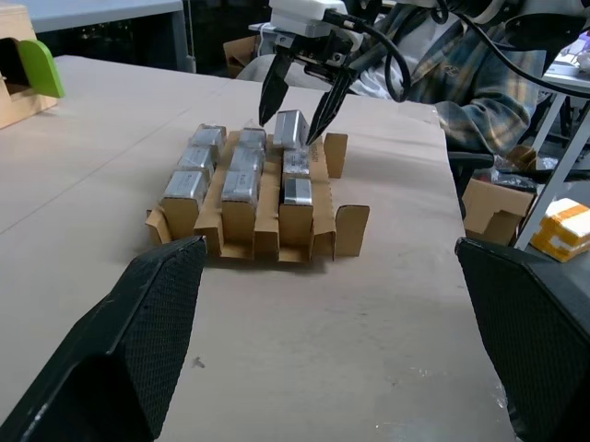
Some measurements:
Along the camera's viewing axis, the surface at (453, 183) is 423 mm out.
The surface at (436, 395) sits 211 mm from the camera.
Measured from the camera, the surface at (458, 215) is 369 mm away.
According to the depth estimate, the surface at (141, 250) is 299 mm from the camera.
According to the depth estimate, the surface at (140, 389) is 63 mm from the camera.
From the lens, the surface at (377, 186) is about 405 mm away.
